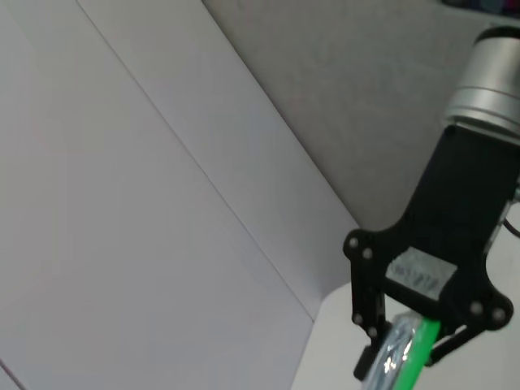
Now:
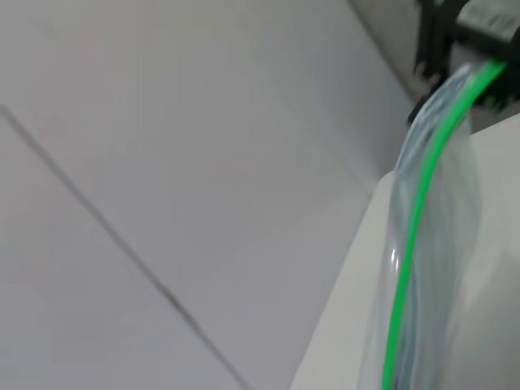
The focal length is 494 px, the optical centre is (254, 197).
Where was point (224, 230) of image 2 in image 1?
[159, 377]
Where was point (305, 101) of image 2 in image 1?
[246, 227]
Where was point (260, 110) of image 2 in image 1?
[200, 242]
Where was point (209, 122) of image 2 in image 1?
[146, 260]
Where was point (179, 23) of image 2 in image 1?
[118, 164]
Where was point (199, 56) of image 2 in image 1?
[138, 194]
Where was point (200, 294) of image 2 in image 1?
out of view
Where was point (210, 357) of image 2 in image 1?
out of view
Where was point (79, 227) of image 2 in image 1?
out of view
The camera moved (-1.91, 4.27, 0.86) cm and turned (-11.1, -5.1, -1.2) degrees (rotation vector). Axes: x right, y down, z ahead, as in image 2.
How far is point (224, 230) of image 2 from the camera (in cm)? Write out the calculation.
Same point in image 1: (159, 377)
Lens distortion: small
With the camera's turn undone = (159, 377) rotated by (11.1, 5.1, 1.2) degrees = (205, 271)
Disparity in y = 271 - 230 = 41 px
Pixels from centre = 271 - 197 = 74 px
Depth = (focal length × move down - pixels from centre × move ahead) / disparity = (494 × 4.27 - 74 × 0.86) / 41 = (2109.38 - 63.64) / 41 = 2045.74 / 41 = 49.9 cm
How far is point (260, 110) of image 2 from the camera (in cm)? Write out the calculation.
Same point in image 1: (200, 242)
Lens distortion: small
With the camera's turn undone = (200, 242) rotated by (11.1, 5.1, 1.2) degrees = (244, 145)
Disparity in y = 145 - 110 = 35 px
Pixels from centre = 145 - 197 = -52 px
Depth = (focal length × move down - pixels from centre × move ahead) / disparity = (494 × 4.27 - (-52) × 0.86) / 35 = (2109.38 - (-44.72)) / 35 = 2154.1 / 35 = 61.5 cm
